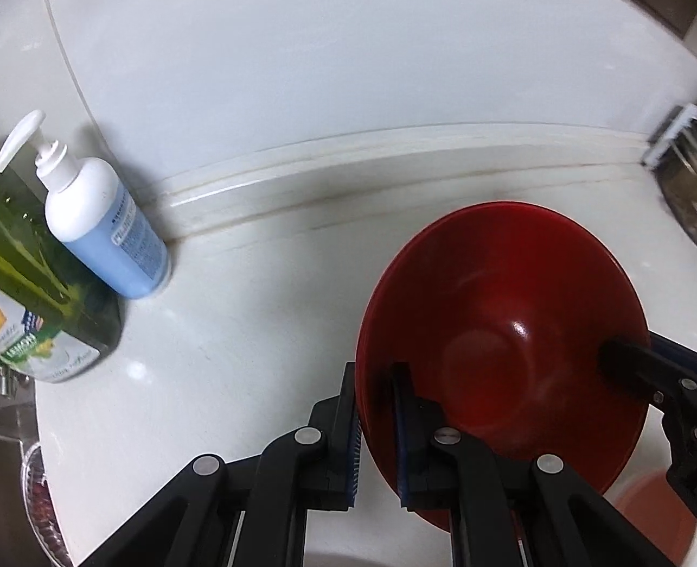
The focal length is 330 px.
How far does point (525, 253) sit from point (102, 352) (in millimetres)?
292

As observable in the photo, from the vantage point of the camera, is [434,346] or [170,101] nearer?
[434,346]

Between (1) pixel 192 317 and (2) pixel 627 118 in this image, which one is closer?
(1) pixel 192 317

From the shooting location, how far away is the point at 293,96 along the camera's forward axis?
0.203 meters

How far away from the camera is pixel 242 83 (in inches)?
7.12

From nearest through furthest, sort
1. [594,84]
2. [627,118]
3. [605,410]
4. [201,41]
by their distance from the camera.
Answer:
1. [605,410]
2. [201,41]
3. [594,84]
4. [627,118]

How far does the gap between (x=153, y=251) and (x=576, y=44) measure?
39.7 centimetres

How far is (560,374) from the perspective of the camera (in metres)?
0.124

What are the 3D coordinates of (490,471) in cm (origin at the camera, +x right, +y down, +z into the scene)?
(3.0, 4.1, 6.0)

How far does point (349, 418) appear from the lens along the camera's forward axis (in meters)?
0.085

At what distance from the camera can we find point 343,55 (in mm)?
183

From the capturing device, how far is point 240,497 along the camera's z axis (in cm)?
6.5

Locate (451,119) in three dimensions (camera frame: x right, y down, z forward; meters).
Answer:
(0.088, -0.146, 0.259)

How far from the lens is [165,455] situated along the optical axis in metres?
0.193

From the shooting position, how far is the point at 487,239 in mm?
119

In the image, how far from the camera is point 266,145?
0.235 metres

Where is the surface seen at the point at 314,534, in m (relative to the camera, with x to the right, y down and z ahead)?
(-0.026, 0.166, 0.175)

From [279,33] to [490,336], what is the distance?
0.206m

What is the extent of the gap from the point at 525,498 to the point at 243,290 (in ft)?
0.773

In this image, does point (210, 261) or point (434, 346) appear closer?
point (434, 346)

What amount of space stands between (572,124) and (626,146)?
6.05 inches

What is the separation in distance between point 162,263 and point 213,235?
2.20 inches

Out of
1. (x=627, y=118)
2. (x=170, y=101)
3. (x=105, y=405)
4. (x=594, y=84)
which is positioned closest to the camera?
(x=170, y=101)
